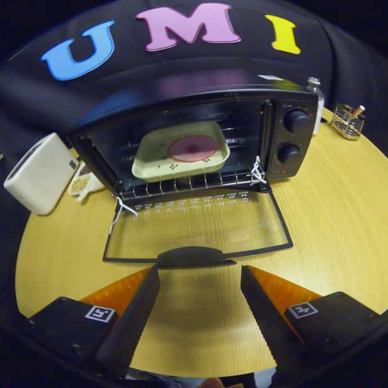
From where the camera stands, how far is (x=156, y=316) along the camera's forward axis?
0.194 metres

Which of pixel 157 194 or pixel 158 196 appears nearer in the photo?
pixel 157 194

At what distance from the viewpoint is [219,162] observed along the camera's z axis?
25.9 centimetres

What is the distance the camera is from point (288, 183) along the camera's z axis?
0.302 metres

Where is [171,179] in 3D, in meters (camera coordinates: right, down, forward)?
(-0.037, -0.028, 0.285)

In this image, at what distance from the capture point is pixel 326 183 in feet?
0.918

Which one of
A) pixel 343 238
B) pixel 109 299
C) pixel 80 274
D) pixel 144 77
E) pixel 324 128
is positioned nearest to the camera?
pixel 109 299

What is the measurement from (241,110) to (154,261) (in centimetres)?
34.0

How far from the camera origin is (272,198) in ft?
0.936

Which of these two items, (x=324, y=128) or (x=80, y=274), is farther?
(x=324, y=128)

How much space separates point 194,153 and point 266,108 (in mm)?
144

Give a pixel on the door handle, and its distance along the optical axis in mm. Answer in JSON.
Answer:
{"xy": [192, 256], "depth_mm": 230}

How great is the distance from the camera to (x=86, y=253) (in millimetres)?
279

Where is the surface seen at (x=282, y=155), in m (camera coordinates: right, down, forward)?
(0.126, -0.065, 0.227)

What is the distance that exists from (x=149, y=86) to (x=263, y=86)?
18.2cm

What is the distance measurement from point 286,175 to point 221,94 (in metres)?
0.191

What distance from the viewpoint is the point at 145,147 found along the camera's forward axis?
32.1cm

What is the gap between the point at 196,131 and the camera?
1.053 ft
